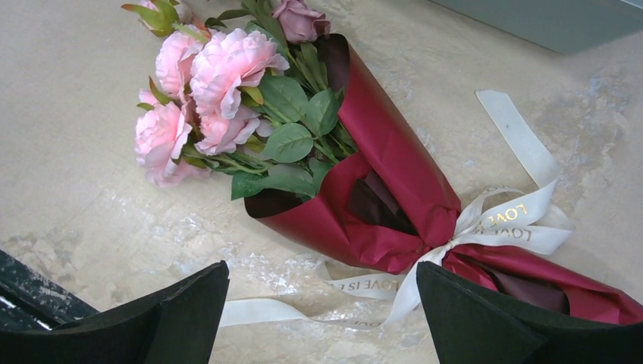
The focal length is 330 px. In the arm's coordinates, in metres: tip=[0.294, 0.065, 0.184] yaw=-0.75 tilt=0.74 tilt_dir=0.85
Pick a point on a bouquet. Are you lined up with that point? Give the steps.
Bouquet: pixel (273, 113)
Spot straight below the gripper: (326, 236)
Gap right in the picture ≈ -0.043 m
Gap up in the picture ≈ 0.096 m
Picture right, in the arm's axes = (cos(yaw), sin(yaw)) = (cos(-0.75), sin(-0.75)) = (0.732, -0.682)
Picture up, in the arm's axes = (-sin(yaw), cos(yaw)) = (0.682, 0.732)
Move = gap right × picture right + gap up × picture up = -0.043 × (0.732, -0.682) + 0.096 × (0.682, 0.732) = (0.034, 0.100) m
Target = tip + move = (0.294, 0.065) + (0.034, 0.100) = (0.328, 0.165) m
Length of the move = √(0.034² + 0.100²) = 0.106 m
Lined up (within 0.02 m)? 0.106 ≥ 0.02, so no
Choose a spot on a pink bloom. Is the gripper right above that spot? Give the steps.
Pink bloom: pixel (230, 64)
Spot straight below the gripper: (326, 236)
Gap right in the picture ≈ -0.065 m
Gap up in the picture ≈ 0.121 m
Picture right, in the arm's axes = (cos(yaw), sin(yaw)) = (cos(-0.75), sin(-0.75)) = (0.732, -0.682)
Picture up, in the arm's axes = (-sin(yaw), cos(yaw)) = (0.682, 0.732)
Move = gap right × picture right + gap up × picture up = -0.065 × (0.732, -0.682) + 0.121 × (0.682, 0.732) = (0.035, 0.133) m
Target = tip + move = (0.294, 0.065) + (0.035, 0.133) = (0.329, 0.198) m
Length of the move = √(0.035² + 0.133²) = 0.138 m
Lined up (within 0.02 m)? 0.138 ≥ 0.02, so no
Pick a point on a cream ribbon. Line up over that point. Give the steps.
Cream ribbon: pixel (525, 223)
Spot straight below the gripper: (326, 236)
Gap right in the picture ≈ 0.176 m
Gap up in the picture ≈ 0.002 m
Picture right, in the arm's axes = (cos(yaw), sin(yaw)) = (cos(-0.75), sin(-0.75)) = (0.732, -0.682)
Picture up, in the arm's axes = (-sin(yaw), cos(yaw)) = (0.682, 0.732)
Move = gap right × picture right + gap up × picture up = 0.176 × (0.732, -0.682) + 0.002 × (0.682, 0.732) = (0.130, -0.119) m
Target = tip + move = (0.294, 0.065) + (0.130, -0.119) = (0.424, -0.054) m
Length of the move = √(0.130² + (-0.119)²) = 0.176 m
Lined up before moving (within 0.02 m)? 0.176 ≥ 0.02, so no
